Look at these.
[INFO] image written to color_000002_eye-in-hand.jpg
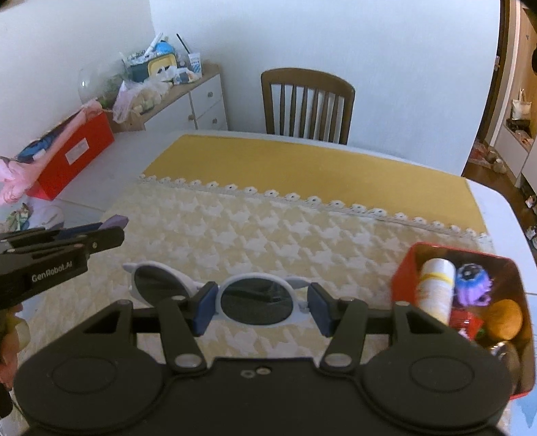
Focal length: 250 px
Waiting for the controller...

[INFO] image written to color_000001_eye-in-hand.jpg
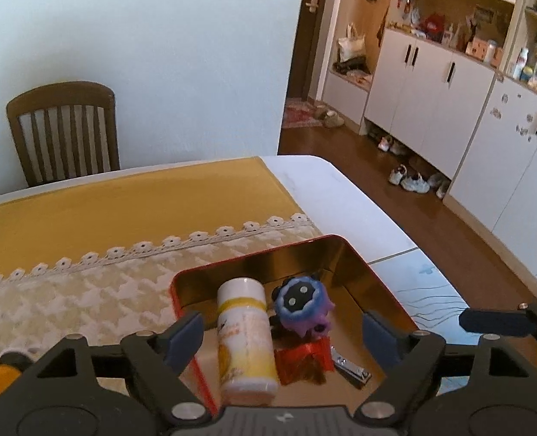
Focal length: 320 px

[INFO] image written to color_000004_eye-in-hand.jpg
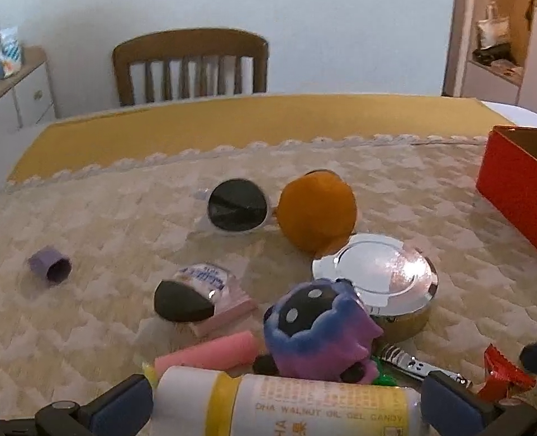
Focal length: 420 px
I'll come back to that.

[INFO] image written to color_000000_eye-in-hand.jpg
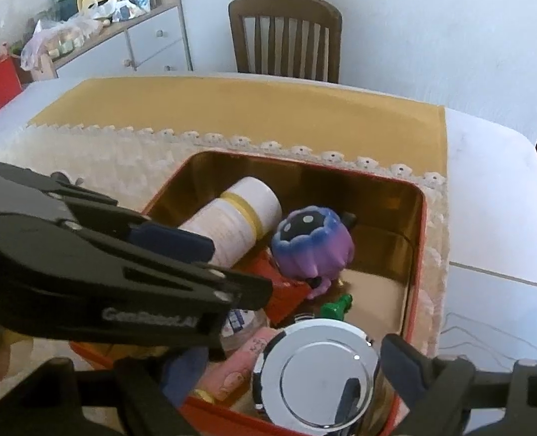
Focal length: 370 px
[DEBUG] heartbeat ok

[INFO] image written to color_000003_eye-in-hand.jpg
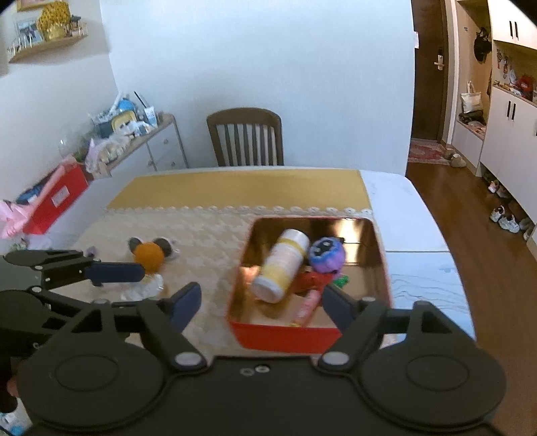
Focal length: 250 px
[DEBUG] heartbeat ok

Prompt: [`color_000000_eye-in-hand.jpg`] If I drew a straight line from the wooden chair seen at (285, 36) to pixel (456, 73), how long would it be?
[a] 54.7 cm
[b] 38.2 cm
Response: a

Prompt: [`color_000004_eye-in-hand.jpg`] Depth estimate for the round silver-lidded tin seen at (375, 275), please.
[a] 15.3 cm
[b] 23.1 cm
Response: b

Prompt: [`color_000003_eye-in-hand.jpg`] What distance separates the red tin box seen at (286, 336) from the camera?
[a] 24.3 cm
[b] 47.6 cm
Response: a

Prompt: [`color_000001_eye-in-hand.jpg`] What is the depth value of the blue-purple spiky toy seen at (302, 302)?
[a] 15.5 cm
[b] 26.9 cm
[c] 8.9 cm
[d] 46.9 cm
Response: b

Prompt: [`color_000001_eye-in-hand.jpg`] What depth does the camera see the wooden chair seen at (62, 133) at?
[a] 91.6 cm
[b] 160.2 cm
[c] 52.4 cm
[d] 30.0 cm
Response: a

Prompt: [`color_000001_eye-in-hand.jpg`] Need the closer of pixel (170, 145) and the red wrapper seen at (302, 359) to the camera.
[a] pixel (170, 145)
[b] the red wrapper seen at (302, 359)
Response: b

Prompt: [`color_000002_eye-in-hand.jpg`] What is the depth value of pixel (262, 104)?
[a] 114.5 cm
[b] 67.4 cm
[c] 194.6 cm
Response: a

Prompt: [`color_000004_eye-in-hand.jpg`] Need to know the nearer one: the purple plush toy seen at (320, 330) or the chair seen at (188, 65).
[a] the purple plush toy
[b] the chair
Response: a

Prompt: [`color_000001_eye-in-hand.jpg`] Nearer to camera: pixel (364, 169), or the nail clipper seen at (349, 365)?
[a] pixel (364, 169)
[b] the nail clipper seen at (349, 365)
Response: b

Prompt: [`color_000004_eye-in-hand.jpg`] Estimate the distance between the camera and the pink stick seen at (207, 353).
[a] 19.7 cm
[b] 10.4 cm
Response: a

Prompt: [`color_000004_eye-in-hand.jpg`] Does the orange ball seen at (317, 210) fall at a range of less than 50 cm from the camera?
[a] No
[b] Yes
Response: b

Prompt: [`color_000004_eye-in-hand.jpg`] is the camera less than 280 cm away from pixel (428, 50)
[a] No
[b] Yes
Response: b

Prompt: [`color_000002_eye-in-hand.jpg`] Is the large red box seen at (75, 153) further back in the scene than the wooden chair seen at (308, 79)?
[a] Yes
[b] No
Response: b

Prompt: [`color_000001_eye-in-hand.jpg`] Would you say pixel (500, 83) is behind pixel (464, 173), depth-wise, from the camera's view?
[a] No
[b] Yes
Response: a

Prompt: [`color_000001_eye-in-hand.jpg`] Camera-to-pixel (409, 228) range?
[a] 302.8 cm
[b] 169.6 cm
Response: b

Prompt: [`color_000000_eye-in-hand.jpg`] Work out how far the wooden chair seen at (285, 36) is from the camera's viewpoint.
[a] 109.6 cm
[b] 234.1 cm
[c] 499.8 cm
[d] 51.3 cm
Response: a

